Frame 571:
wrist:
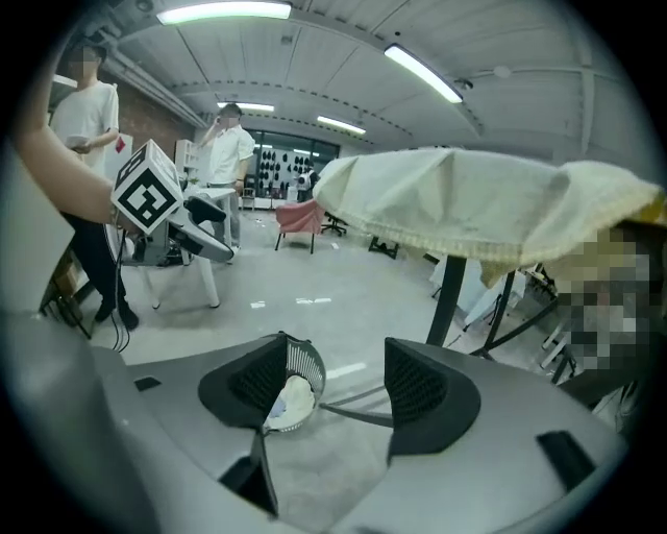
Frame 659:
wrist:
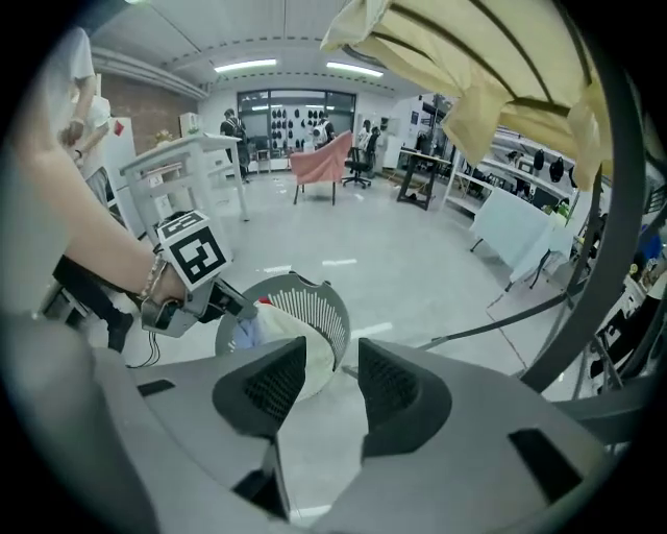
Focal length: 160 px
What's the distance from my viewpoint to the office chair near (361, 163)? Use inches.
Looks like 103.9 inches.

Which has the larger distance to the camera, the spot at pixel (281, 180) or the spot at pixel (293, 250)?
The spot at pixel (281, 180).

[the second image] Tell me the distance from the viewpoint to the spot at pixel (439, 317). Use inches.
28.7 inches.

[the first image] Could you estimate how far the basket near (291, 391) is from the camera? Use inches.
The camera is 22.4 inches from the basket near (291, 391).

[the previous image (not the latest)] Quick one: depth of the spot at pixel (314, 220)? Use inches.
Close to 80.0 inches.

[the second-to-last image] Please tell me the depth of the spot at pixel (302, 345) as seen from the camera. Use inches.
Depth: 24.0 inches.

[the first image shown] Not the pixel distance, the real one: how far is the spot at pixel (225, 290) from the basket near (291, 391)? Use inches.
~40.1 inches

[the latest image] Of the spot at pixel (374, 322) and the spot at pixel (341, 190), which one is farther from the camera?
The spot at pixel (341, 190) lies farther out.

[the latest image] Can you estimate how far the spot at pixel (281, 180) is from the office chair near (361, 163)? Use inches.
Looks like 67.8 inches.

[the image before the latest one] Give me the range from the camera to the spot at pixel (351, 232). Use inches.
It's roughly 152.6 inches from the lens.

